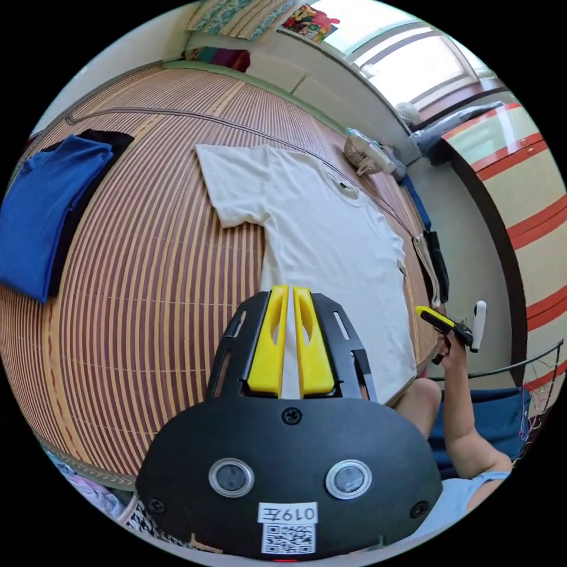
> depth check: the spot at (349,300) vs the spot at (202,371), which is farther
the spot at (349,300)
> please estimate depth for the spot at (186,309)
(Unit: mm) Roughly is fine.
about 175 mm
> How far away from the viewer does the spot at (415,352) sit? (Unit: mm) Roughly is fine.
about 491 mm
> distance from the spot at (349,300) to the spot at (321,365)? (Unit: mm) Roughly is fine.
about 289 mm
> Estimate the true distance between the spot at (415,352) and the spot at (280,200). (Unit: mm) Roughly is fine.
about 678 mm
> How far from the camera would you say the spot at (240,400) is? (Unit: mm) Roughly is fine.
about 49 mm
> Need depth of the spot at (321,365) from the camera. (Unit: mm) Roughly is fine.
about 69 mm
